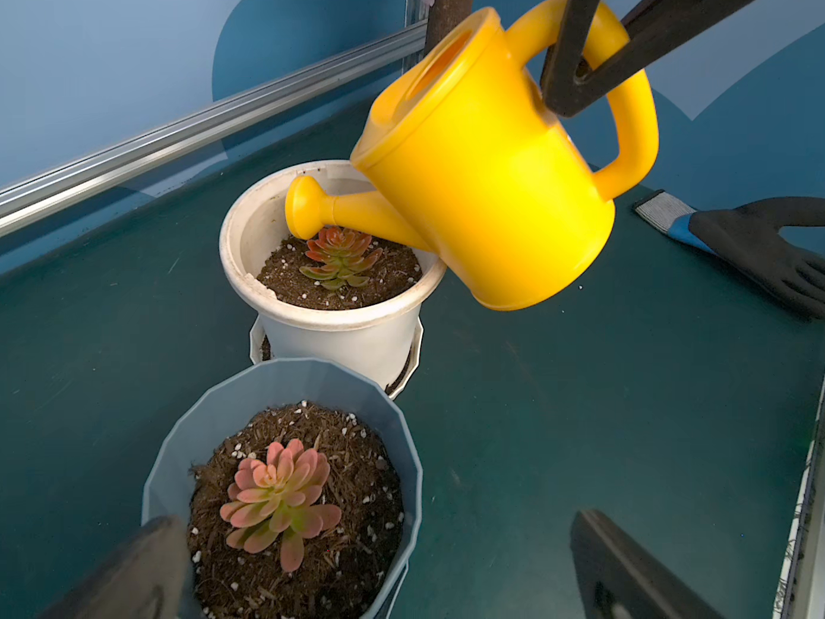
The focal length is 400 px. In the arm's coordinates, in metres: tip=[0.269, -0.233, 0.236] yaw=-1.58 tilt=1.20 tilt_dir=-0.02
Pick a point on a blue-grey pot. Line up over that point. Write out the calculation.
Blue-grey pot: pixel (277, 382)
Going straight down, the gripper lands at: (372, 594)
Gap right in the picture: about -0.061 m
Gap up in the picture: about 0.098 m
Picture right, in the arm's axes = (cos(yaw), sin(yaw)) = (cos(-1.58), sin(-1.58)) = (-0.009, -1.000)
Picture up, in the arm's axes = (-sin(yaw), cos(yaw)) = (1.000, -0.009)
Move = gap right * picture right + gap up * picture up = -0.061 * (-0.009, -1.000) + 0.098 * (1.000, -0.009) = (0.099, 0.060) m
New position = tip + move = (0.269, -0.233) + (0.099, 0.060) = (0.368, -0.173) m
Distance to move = sqrt(0.099^2 + 0.060^2) = 0.116 m
Lined up before the move (within 0.02 m)? 0.116 >= 0.02, so no
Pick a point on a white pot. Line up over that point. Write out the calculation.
White pot: pixel (364, 338)
Going straight down, the gripper lands at: (372, 594)
Gap right in the picture: about -0.006 m
Gap up in the picture: about 0.127 m
Picture right, in the arm's axes = (cos(yaw), sin(yaw)) = (cos(-1.58), sin(-1.58)) = (-0.009, -1.000)
Picture up, in the arm's axes = (-sin(yaw), cos(yaw)) = (1.000, -0.009)
Move = gap right * picture right + gap up * picture up = -0.006 * (-0.009, -1.000) + 0.127 * (1.000, -0.009) = (0.127, 0.005) m
New position = tip + move = (0.269, -0.233) + (0.127, 0.005) = (0.396, -0.228) m
Distance to move = sqrt(0.127^2 + 0.005^2) = 0.127 m
Lined up before the move (within 0.02 m)? 0.127 >= 0.02, so no
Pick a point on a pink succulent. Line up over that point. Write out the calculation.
Pink succulent: pixel (274, 491)
Going straight down, the gripper lands at: (372, 594)
Gap right in the picture: about -0.053 m
Gap up in the picture: about 0.042 m
Picture right, in the arm's axes = (cos(yaw), sin(yaw)) = (cos(-1.58), sin(-1.58)) = (-0.009, -1.000)
Picture up, in the arm's axes = (-sin(yaw), cos(yaw)) = (1.000, -0.009)
Move = gap right * picture right + gap up * picture up = -0.053 * (-0.009, -1.000) + 0.042 * (1.000, -0.009) = (0.042, 0.053) m
New position = tip + move = (0.269, -0.233) + (0.042, 0.053) = (0.311, -0.180) m
Distance to move = sqrt(0.042^2 + 0.053^2) = 0.068 m
Lined up before the move (within 0.02 m)? 0.068 >= 0.02, so no
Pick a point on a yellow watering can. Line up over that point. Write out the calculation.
Yellow watering can: pixel (491, 194)
Going straight down, the gripper lands at: (372, 594)
Gap right in the picture: about 0.053 m
Gap up in the picture: about 0.128 m
Picture right, in the arm's axes = (cos(yaw), sin(yaw)) = (cos(-1.58), sin(-1.58)) = (-0.009, -1.000)
Picture up, in the arm's axes = (-sin(yaw), cos(yaw)) = (1.000, -0.009)
Move = gap right * picture right + gap up * picture up = 0.053 * (-0.009, -1.000) + 0.128 * (1.000, -0.009) = (0.128, -0.054) m
New position = tip + move = (0.269, -0.233) + (0.128, -0.054) = (0.397, -0.287) m
Distance to move = sqrt(0.128^2 + (-0.054)^2) = 0.139 m
Lined up before the move (within 0.02 m)? 0.139 >= 0.02, so no
